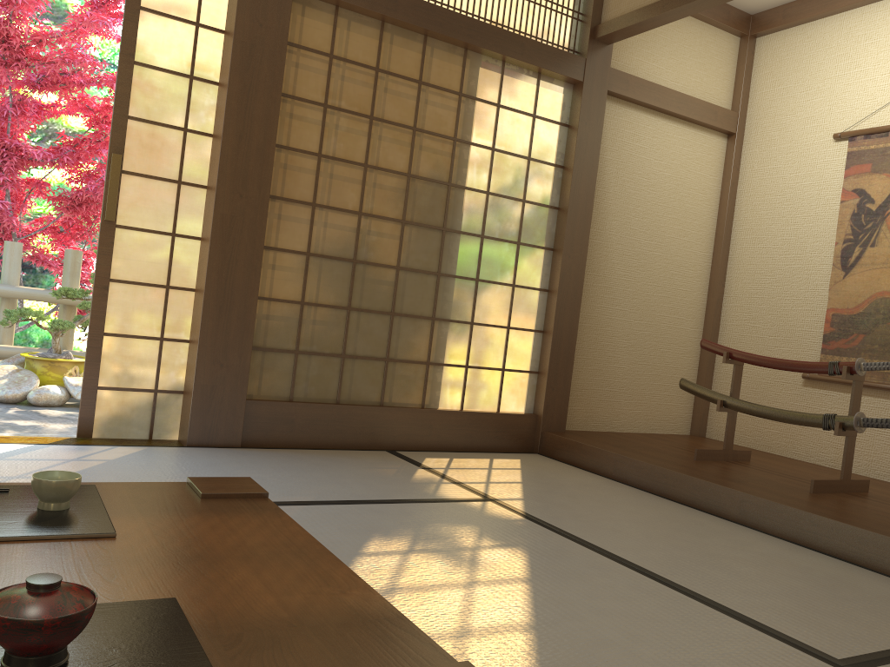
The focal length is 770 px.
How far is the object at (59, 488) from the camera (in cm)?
125.9
